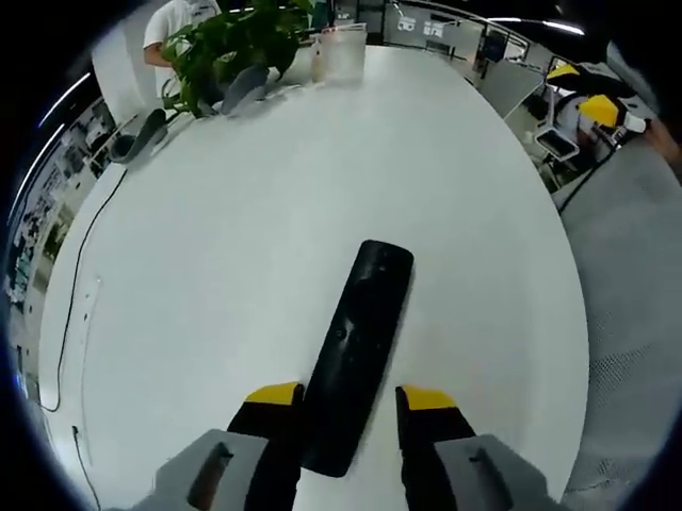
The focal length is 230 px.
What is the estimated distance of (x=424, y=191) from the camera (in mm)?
188

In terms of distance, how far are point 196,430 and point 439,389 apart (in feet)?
0.564

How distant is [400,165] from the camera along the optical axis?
20.3cm

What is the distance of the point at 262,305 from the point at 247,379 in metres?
0.052

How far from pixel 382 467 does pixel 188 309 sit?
0.584 ft

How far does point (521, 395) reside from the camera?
4.42 inches

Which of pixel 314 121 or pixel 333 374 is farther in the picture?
pixel 314 121

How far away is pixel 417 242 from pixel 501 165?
18.9 cm

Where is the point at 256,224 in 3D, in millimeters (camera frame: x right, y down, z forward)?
(-81, -43, 172)

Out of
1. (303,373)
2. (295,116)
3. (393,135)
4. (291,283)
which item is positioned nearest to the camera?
(303,373)

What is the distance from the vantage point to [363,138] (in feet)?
0.736

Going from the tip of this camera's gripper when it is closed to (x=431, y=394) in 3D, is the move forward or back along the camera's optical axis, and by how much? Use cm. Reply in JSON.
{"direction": "back", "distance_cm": 3.4}

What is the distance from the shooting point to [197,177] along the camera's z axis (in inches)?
8.18

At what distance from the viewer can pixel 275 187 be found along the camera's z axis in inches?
7.49

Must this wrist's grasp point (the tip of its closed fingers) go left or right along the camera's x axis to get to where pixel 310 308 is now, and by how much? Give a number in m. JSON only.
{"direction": "left", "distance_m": 0.025}

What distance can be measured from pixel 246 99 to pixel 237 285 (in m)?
0.333

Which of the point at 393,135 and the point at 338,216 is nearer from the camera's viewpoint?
the point at 338,216

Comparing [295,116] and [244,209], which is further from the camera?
[295,116]

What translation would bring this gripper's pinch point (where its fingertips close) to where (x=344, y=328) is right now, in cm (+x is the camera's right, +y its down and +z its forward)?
(-0.2, -2.2, -0.8)

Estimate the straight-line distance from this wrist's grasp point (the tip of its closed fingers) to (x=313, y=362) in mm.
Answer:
22

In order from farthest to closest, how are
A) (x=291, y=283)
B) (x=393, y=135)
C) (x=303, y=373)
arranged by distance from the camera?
(x=393, y=135), (x=291, y=283), (x=303, y=373)

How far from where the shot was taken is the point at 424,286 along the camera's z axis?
0.149 metres

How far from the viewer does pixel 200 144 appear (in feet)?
0.811

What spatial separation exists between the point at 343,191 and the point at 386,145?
0.295ft

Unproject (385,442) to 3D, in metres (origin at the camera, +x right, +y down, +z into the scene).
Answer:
(0.019, 0.100, 0.107)

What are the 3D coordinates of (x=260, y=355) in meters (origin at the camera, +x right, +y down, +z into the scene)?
(-0.060, 0.051, 0.129)

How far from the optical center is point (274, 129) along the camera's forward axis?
9.53 inches
